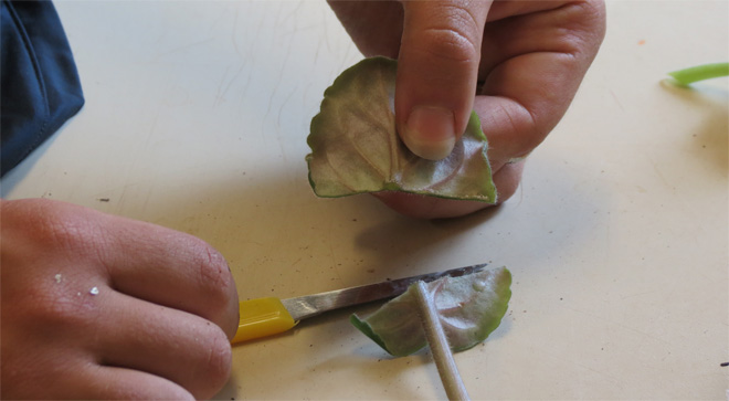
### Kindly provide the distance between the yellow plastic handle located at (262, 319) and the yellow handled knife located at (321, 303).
Between the yellow plastic handle located at (262, 319) and the yellow handled knife located at (321, 303), the distance is 20 mm.

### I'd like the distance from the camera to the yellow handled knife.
The yellow handled knife has a depth from the camera of 287 mm.

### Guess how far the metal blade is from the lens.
The camera's distance to the metal blade comes out to 291 mm.

